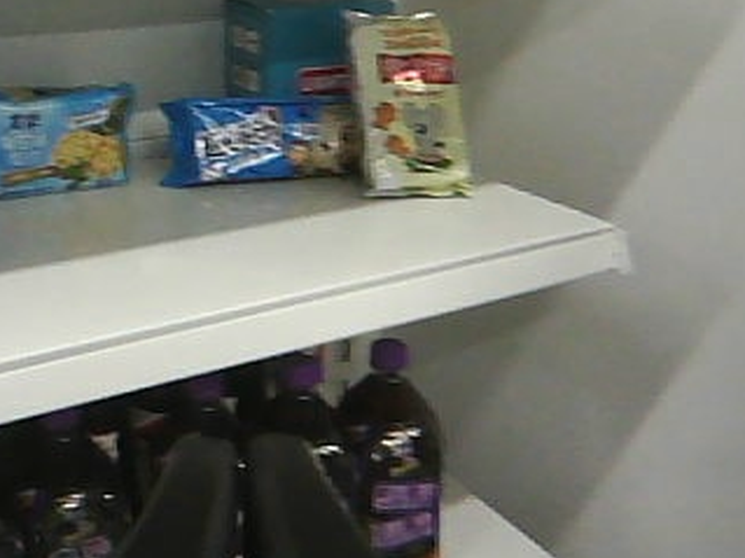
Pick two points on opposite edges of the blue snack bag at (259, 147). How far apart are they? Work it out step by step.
True size: about 7.0 cm
Endpoints: (259, 100), (260, 179)
Apparent size = sqrt((260 - 259)^2 + (179 - 100)^2) = 79 px
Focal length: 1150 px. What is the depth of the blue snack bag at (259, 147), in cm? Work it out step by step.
Depth = focal length * true size / apparent size = 1150 * 7.0 / 79 = 101.9 cm
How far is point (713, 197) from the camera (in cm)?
103.0
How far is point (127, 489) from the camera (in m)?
0.885
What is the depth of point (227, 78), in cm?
110.8
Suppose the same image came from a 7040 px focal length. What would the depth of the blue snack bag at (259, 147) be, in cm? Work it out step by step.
Depth = focal length * true size / apparent size = 7040 * 7.0 / 79 = 623.8 cm
